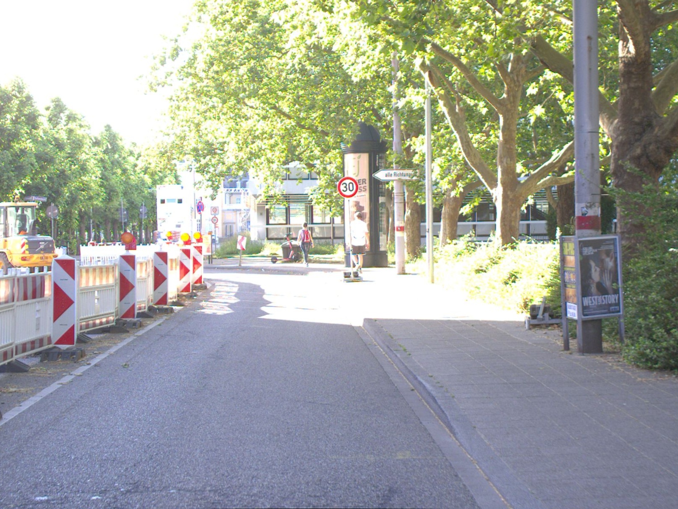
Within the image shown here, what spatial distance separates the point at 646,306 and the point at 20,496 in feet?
29.8

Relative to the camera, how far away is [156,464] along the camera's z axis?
31.9 ft

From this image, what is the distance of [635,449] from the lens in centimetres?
986

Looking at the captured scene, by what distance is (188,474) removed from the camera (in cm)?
929

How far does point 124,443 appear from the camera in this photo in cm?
1064

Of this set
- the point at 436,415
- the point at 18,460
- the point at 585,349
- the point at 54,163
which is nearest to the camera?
the point at 18,460

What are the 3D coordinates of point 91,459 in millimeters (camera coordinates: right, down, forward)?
(-1703, 1396, 9960)

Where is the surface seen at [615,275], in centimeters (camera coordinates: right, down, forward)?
(296, 22, 1559)

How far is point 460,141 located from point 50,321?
24.2 meters

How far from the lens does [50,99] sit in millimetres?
76452

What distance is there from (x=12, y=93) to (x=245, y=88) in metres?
24.6

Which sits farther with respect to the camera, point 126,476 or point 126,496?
point 126,476

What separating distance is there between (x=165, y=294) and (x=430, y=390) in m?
14.3

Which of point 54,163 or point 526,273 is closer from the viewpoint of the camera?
point 526,273

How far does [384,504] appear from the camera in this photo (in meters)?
8.32

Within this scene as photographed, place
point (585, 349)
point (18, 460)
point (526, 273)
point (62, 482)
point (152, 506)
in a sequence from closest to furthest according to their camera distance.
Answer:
1. point (152, 506)
2. point (62, 482)
3. point (18, 460)
4. point (585, 349)
5. point (526, 273)

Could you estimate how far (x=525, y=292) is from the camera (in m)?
25.5

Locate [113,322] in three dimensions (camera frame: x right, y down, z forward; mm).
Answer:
(-3304, 985, 21252)

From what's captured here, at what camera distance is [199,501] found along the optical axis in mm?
8455

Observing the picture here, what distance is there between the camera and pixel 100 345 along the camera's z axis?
19.7 m

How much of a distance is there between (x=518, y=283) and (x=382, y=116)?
27577 mm

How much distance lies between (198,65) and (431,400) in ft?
132

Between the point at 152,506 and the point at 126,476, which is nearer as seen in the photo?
the point at 152,506
